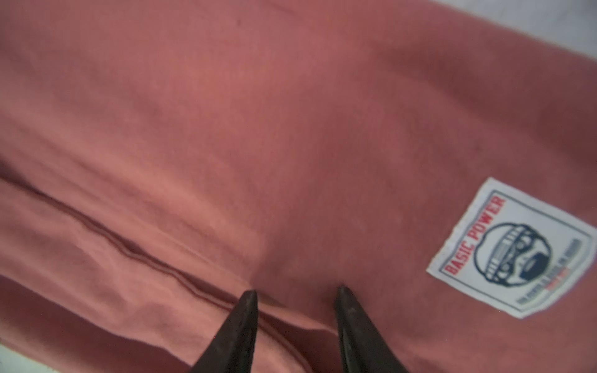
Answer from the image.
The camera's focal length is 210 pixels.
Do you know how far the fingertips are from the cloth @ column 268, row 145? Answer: approx. 66 millimetres
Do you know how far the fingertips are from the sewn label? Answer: approx. 89 millimetres
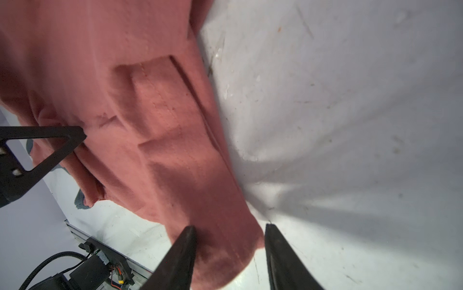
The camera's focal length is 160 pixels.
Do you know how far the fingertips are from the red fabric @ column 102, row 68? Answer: approx. 104 millimetres
